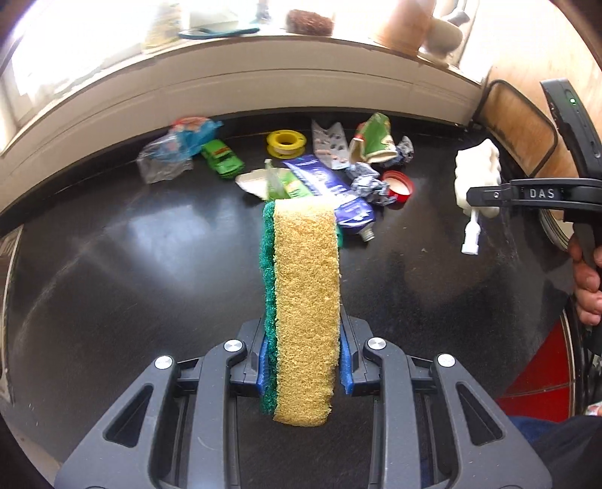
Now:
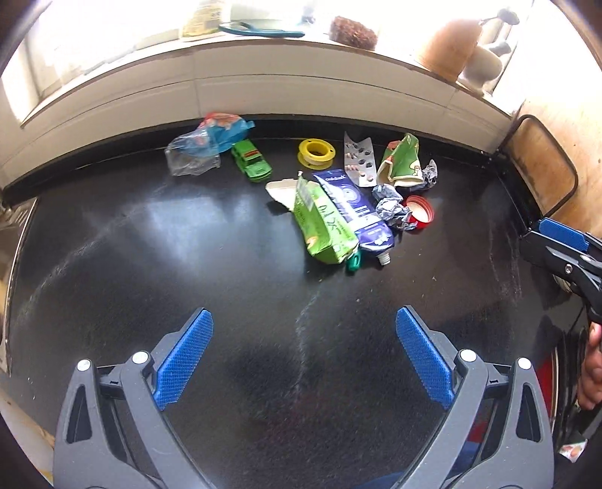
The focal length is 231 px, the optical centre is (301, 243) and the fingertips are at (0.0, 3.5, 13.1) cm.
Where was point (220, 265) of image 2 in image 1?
[199, 263]
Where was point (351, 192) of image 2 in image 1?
[324, 173]
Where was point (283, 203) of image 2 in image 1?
[255, 194]
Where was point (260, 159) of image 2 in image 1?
[230, 155]
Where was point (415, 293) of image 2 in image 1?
[405, 267]
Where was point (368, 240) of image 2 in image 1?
[346, 218]
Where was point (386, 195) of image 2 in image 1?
[361, 173]
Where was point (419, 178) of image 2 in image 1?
[392, 151]
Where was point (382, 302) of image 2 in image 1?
[371, 280]
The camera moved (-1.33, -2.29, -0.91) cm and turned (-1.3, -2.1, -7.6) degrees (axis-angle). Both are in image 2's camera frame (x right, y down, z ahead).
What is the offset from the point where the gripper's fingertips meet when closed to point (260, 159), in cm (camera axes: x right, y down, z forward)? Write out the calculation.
In image 1: (230, 155)
Lens distortion: too large to triangulate
Estimated depth ≈ 31.1 cm
Right of the camera ≈ -5.8 cm
Down from the camera ≈ -12.0 cm
Offset = (right, down, depth) − fingertips = (-5.8, -12.0, 31.1) − (0.0, 3.5, 13.1) = (-5.8, -15.5, 18.0) cm
Between the fingers? no
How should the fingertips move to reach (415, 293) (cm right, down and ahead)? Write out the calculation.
In image 1: (405, 267)
Lens distortion: too large to triangulate
Estimated depth ≈ 26.4 cm
Right of the camera ≈ 14.5 cm
Down from the camera ≈ 6.4 cm
Offset = (right, down, depth) − fingertips = (14.5, 6.4, 26.4) − (0.0, 3.5, 13.1) = (14.5, 2.9, 13.3) cm
Between the fingers? no
